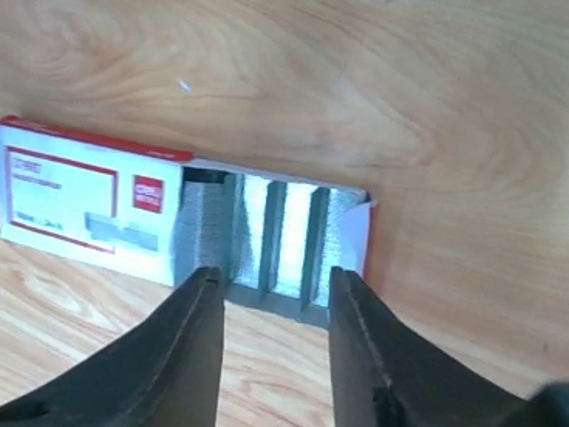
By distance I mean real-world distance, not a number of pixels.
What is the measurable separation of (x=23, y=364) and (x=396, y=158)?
0.164 meters

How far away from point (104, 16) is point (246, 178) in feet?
0.209

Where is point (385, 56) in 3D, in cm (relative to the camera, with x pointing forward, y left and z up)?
(16.5, -2.5, 3.9)

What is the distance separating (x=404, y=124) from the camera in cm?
16.8

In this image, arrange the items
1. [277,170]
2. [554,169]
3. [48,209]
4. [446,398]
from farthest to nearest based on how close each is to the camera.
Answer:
[48,209] > [277,170] > [554,169] > [446,398]

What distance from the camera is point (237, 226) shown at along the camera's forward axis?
191 millimetres

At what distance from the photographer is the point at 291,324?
19.8 cm

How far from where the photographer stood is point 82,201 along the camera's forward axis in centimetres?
20.0

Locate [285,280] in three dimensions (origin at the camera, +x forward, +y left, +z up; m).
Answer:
(0.192, 0.000, -0.019)

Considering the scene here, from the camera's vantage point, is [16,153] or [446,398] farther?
[16,153]

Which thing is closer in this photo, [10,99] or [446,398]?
[446,398]

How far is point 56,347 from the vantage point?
9.38 inches

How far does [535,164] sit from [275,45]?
72mm

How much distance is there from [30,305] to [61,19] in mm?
103

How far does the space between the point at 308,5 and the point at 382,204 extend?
2.17 inches

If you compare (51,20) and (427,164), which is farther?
(51,20)

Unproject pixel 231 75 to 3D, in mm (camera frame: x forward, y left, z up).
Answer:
(182, 15, 38)

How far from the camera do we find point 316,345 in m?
0.197

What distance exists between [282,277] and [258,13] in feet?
0.241

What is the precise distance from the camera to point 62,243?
8.23 inches

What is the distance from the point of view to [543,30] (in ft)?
0.492

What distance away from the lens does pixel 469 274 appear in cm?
17.3

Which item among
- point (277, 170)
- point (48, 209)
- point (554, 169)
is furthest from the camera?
point (48, 209)
